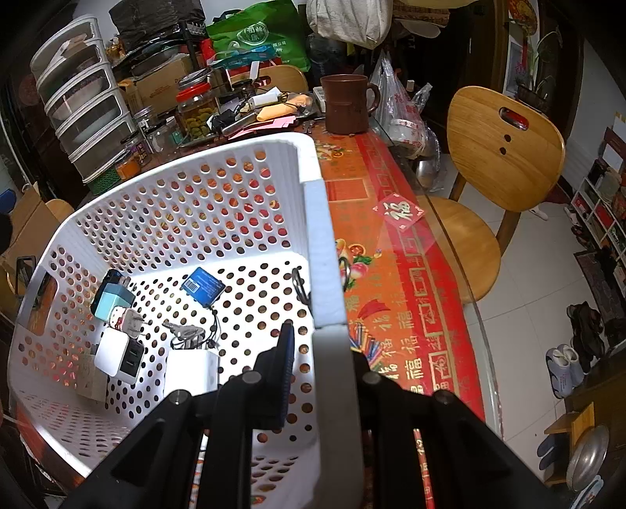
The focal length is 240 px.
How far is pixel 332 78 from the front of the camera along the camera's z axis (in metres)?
0.36

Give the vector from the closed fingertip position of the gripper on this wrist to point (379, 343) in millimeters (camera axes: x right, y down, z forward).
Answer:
(58, 26, 59)

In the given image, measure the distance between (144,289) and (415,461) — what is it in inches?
11.83

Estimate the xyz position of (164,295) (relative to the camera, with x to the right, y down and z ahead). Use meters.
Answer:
(-0.160, 0.029, 0.230)

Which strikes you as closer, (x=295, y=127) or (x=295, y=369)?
(x=295, y=369)

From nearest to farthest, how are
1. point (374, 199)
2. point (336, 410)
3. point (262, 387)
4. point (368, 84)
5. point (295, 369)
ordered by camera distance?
point (336, 410) → point (262, 387) → point (295, 369) → point (374, 199) → point (368, 84)

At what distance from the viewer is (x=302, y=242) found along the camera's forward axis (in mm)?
219

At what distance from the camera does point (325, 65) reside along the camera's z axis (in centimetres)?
75.5

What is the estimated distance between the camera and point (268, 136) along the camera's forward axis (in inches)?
6.11

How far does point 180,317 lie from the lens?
212 mm

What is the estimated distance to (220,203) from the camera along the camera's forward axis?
195mm

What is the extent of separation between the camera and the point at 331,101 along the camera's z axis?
371mm

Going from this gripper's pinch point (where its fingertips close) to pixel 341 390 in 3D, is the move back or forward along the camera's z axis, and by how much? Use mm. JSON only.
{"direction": "back", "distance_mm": 71}

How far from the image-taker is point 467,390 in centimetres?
15.1

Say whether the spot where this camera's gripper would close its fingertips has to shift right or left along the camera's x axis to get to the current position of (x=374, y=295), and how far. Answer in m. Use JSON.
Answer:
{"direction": "right", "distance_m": 0.059}

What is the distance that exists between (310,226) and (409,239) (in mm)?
192

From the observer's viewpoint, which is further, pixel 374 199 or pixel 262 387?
pixel 374 199

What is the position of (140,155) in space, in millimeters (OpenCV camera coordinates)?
(-466, -314, 487)

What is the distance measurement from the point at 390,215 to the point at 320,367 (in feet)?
0.82

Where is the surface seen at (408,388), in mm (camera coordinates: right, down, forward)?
(79, 95, 163)

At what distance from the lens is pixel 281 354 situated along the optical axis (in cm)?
9.6

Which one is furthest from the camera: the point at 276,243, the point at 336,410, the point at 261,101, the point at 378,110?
the point at 378,110

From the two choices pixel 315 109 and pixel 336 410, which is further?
pixel 315 109

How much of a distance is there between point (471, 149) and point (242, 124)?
0.69 m

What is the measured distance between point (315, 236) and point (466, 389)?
184 millimetres

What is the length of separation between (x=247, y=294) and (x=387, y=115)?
67.3 centimetres

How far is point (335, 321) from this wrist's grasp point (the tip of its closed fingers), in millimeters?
64
